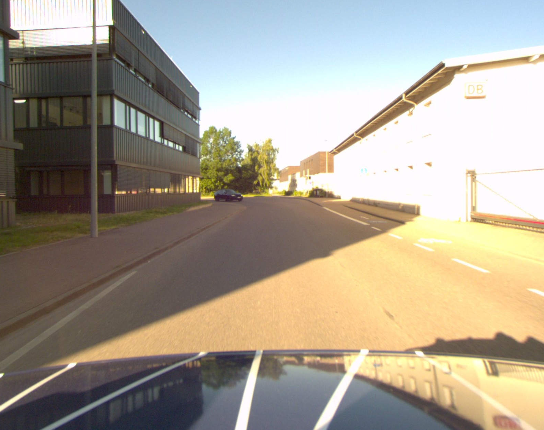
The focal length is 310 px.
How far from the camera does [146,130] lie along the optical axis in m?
19.0

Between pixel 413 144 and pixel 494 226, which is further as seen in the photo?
pixel 413 144

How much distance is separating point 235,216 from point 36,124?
11636mm

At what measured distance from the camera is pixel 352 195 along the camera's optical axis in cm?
3308

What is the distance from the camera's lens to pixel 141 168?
17.9 meters

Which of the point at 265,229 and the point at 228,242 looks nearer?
the point at 228,242

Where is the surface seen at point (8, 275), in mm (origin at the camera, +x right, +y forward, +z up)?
(-5134, 5929, -1156)

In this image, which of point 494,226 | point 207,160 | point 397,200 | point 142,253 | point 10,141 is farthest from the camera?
point 207,160

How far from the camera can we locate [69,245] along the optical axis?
28.8 feet

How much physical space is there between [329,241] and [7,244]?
8.95 metres

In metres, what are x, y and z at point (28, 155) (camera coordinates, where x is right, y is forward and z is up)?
(-12.70, 15.54, 3.09)

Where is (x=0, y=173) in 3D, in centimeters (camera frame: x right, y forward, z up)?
(-820, 901, 126)

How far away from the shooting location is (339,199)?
36565mm

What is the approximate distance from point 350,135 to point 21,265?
28.0 metres

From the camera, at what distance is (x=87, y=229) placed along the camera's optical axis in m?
11.2

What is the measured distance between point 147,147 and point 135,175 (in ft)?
8.57

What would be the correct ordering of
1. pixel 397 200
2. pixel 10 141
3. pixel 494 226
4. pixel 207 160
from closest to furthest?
pixel 10 141 → pixel 494 226 → pixel 397 200 → pixel 207 160

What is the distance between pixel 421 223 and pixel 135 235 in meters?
11.9

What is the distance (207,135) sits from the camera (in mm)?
59329

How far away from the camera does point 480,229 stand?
1189 centimetres

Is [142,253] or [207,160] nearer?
[142,253]

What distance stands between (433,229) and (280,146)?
59726 millimetres

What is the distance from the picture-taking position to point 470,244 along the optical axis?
377 inches
